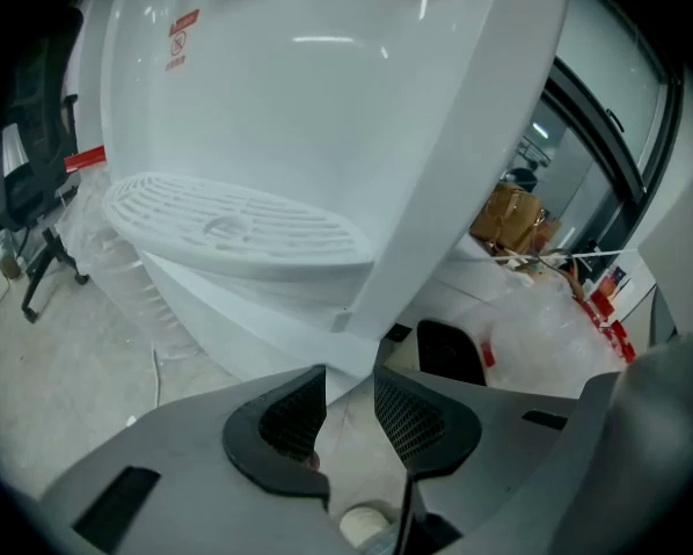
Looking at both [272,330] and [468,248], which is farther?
[468,248]

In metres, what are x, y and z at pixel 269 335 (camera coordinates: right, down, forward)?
(-0.047, 0.036, 0.099)

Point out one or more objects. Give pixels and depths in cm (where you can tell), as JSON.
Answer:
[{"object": "grille", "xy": [226, 224], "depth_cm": 8.0}, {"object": "office chair", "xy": [23, 194]}, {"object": "white cabinet door", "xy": [446, 194]}]

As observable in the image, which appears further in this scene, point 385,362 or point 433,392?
point 385,362

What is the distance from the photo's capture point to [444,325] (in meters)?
0.39

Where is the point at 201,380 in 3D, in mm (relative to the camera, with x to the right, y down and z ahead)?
(-372, 263, 330)

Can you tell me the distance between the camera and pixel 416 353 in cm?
30.3

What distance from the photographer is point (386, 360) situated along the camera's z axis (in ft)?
1.51

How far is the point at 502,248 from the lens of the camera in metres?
0.37

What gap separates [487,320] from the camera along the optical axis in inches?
14.58

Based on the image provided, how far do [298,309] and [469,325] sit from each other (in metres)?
0.49

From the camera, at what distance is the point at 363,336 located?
10.5cm

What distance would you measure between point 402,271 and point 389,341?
556 mm

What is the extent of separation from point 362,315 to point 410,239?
2.32 inches

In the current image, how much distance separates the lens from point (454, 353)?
40.6 cm

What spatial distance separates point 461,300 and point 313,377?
1.497 feet

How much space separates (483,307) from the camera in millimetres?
393

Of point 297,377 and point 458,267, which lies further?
point 458,267
